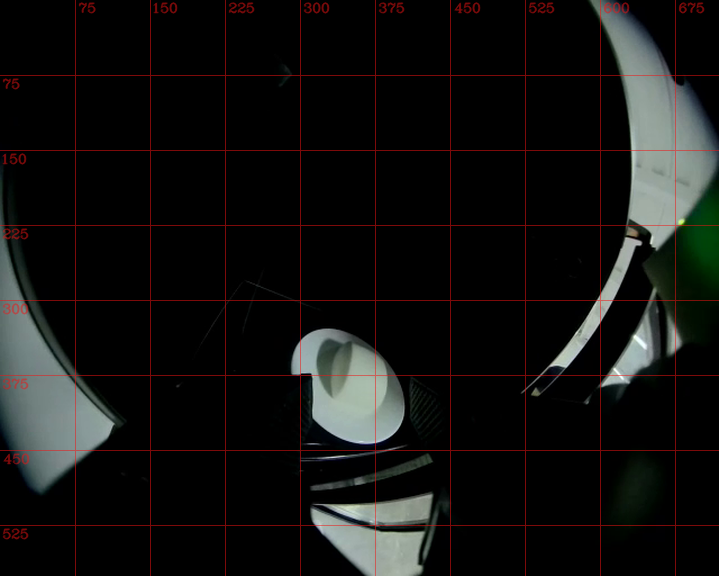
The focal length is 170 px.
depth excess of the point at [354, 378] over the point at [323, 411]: 2.2 cm
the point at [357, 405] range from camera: 15.6 cm
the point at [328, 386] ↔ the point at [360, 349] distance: 5.4 cm
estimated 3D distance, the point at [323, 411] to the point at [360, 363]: 6.3 cm
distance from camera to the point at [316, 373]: 16.6 cm
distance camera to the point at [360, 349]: 18.9 cm
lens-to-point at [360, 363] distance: 17.6 cm
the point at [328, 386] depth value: 16.1 cm
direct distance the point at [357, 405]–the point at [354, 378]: 3.0 cm
